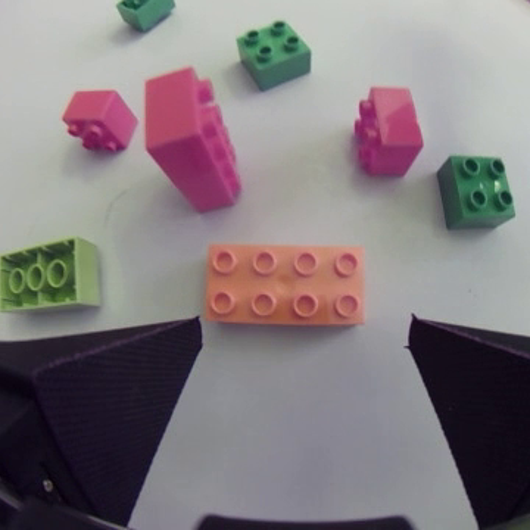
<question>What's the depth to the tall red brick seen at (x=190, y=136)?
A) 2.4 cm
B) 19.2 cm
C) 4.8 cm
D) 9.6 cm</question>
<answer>D)</answer>
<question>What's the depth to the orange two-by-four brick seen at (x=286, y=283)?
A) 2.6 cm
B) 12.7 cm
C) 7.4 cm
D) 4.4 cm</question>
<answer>B)</answer>
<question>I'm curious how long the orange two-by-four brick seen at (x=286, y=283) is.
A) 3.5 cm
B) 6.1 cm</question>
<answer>B)</answer>
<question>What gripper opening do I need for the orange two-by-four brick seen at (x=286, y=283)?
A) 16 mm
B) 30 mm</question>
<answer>B)</answer>
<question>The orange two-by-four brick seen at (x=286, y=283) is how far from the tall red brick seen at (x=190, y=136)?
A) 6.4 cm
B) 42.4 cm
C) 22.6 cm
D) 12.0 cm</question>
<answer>A)</answer>
